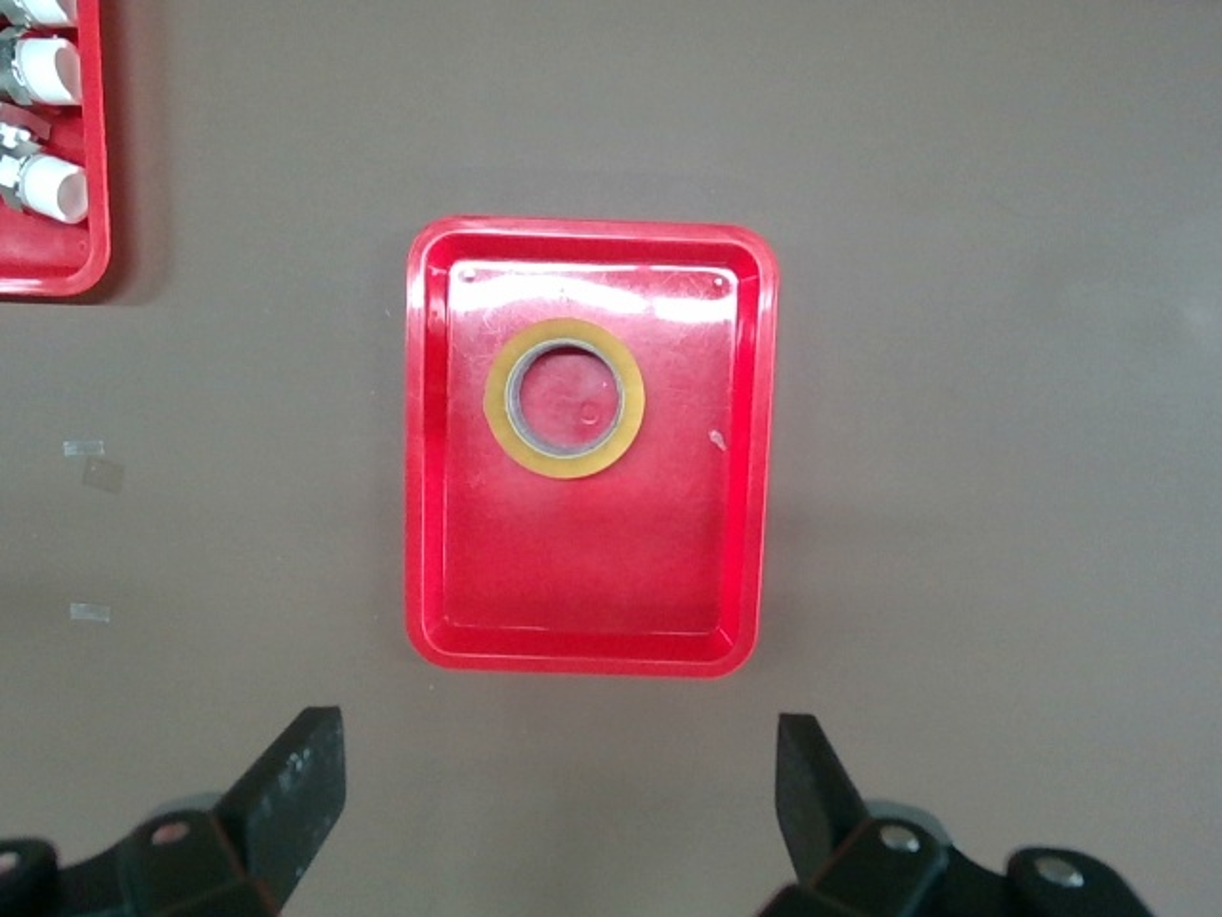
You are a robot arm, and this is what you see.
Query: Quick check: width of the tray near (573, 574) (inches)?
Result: 10.5
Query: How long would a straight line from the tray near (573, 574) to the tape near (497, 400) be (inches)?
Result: 6.0
